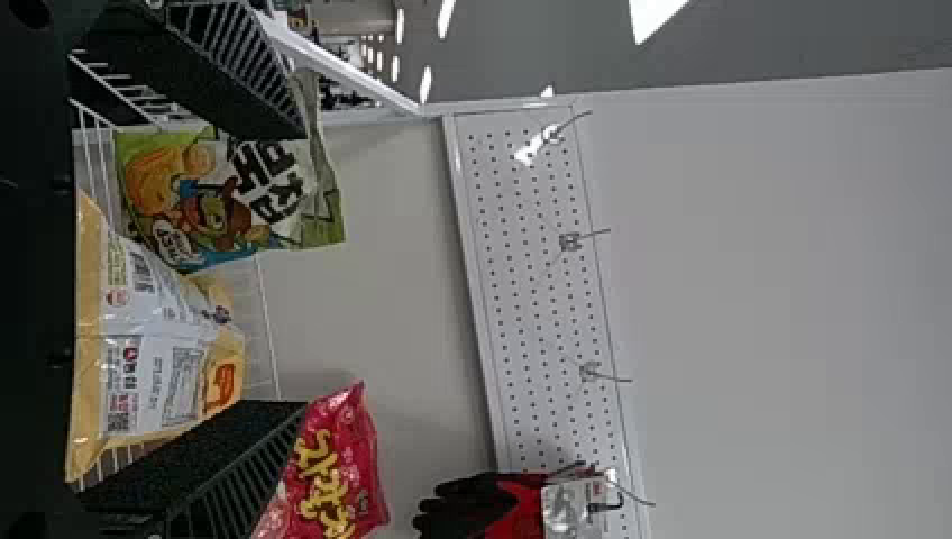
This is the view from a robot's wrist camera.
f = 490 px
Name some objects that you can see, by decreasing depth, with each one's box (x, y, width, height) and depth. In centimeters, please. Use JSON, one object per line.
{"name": "metal hook", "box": [559, 229, 52, 23], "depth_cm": 66.5}
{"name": "metal hook", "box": [579, 362, 54, 22], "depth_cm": 66.0}
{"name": "white pegboard panel", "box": [445, 108, 204, 431], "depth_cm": 65.2}
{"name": "black and red glove", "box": [413, 472, 135, 67], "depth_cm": 55.4}
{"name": "red snack bag", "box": [283, 382, 108, 157], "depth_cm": 54.1}
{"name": "white wire rack", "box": [70, 99, 211, 391], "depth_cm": 52.5}
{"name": "green snack bag", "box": [115, 70, 229, 204], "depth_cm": 43.9}
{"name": "yellow and white snack bag", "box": [65, 193, 180, 288], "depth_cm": 35.3}

